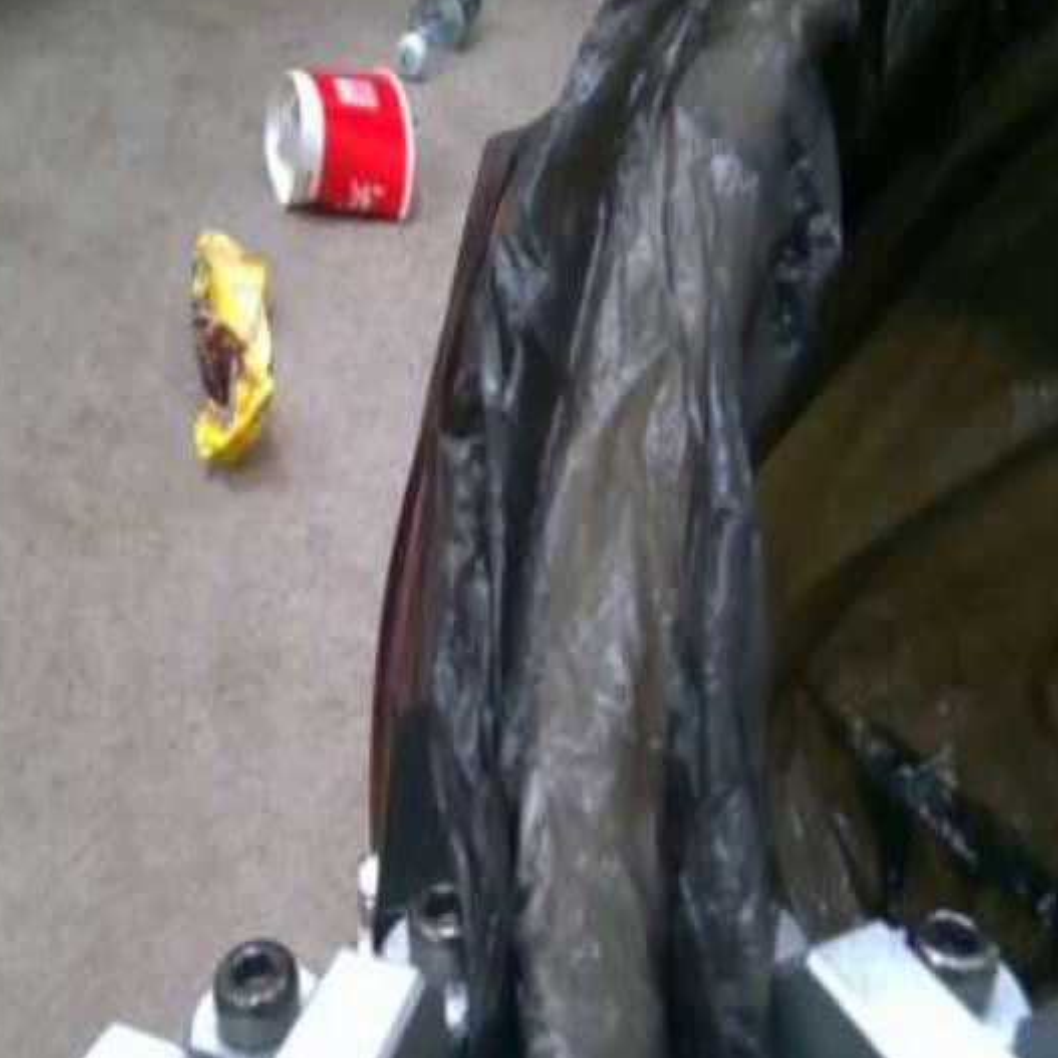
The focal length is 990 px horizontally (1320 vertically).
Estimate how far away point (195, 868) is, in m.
0.491
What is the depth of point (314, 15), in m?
1.134
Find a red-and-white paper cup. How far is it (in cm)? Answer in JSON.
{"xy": [336, 121], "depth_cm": 85.3}
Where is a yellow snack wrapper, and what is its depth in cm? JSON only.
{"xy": [229, 278], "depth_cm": 75.2}
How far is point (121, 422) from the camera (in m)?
0.688
